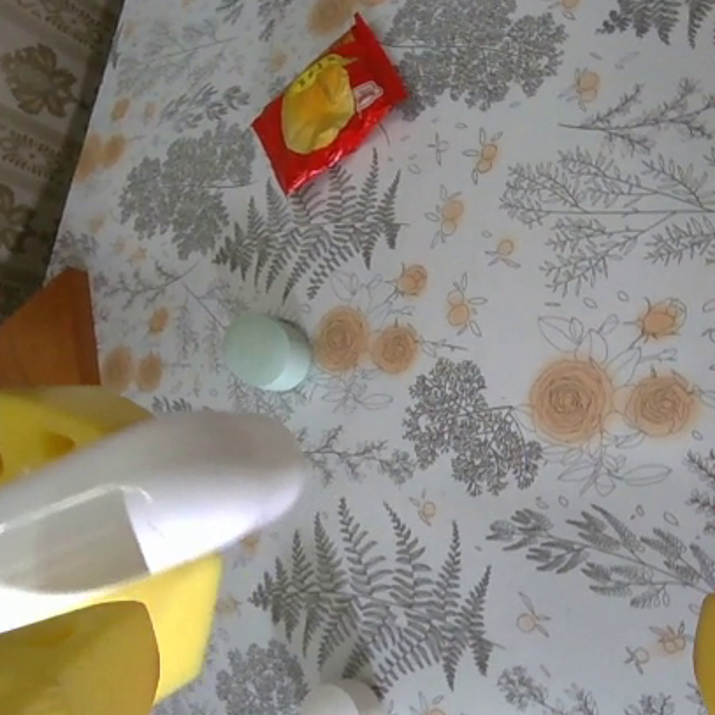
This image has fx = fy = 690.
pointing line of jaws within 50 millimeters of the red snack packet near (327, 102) No.
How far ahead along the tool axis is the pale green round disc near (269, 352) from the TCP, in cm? 29.7 centimeters.
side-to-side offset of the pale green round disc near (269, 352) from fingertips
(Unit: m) 0.085 meters left.
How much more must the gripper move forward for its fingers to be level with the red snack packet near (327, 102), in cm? 38.9 centimeters.
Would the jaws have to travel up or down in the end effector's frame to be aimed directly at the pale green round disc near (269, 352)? Down.
